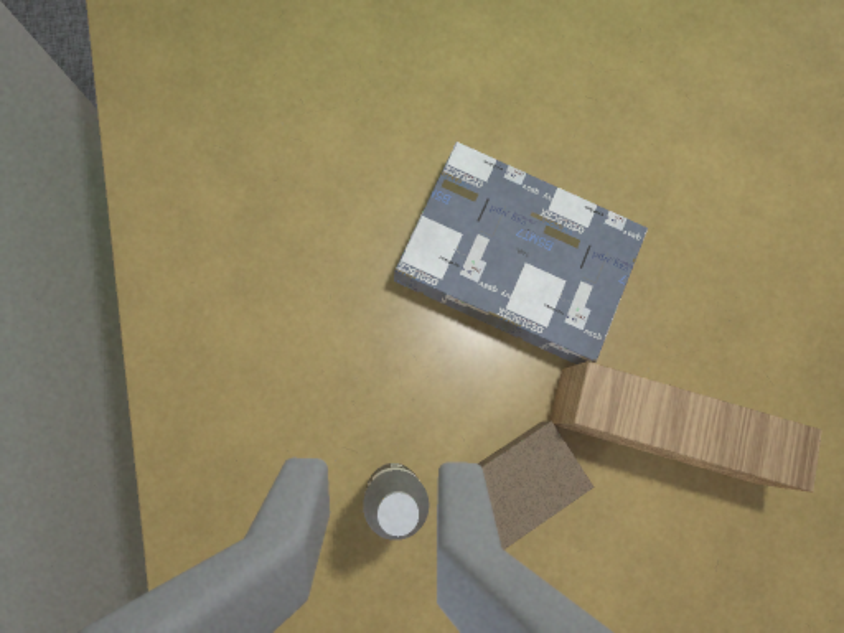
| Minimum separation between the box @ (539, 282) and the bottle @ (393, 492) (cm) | 16.9 |
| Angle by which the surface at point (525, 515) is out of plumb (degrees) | 90 |
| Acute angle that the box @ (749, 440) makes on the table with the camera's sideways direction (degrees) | 16 |
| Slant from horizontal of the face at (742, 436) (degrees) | 0 |
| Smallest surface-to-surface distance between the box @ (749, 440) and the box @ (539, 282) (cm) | 0.9 |
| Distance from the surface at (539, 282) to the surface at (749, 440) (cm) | 24.1 |
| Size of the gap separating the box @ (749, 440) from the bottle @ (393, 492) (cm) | 14.8 |
